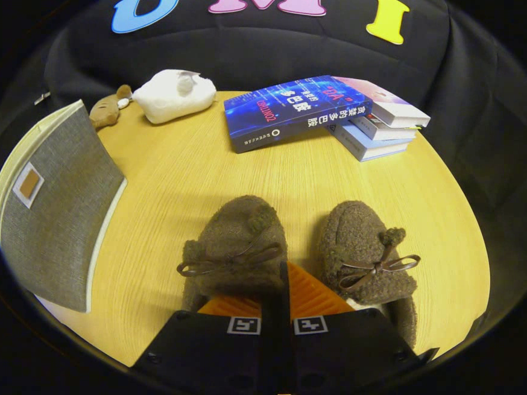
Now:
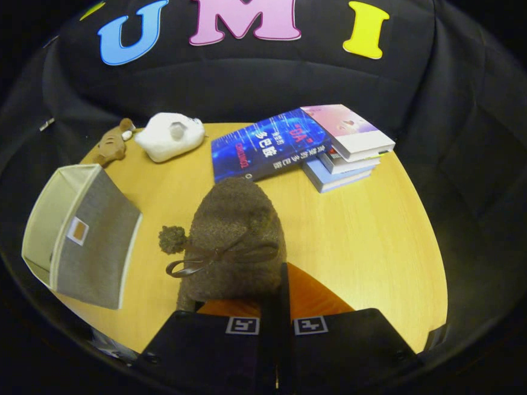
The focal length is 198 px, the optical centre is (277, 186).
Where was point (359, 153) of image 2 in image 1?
[402, 119]
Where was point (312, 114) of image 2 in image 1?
[342, 81]
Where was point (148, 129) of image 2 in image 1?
[150, 83]
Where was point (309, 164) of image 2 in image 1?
[345, 128]
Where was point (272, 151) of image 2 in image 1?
[306, 106]
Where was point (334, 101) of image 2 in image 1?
[357, 77]
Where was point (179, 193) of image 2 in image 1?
[180, 155]
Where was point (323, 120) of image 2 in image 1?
[356, 87]
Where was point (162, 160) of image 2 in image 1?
[161, 121]
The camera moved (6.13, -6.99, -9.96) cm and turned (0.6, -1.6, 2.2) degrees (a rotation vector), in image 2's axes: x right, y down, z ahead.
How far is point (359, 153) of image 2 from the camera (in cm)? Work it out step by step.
In image 1: (402, 119)
Lens distortion: too large to triangulate
Depth by eye ≈ 39.7 cm
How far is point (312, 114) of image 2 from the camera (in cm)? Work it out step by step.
In image 1: (342, 81)
Lens distortion: too large to triangulate
Depth by eye ≈ 50.0 cm
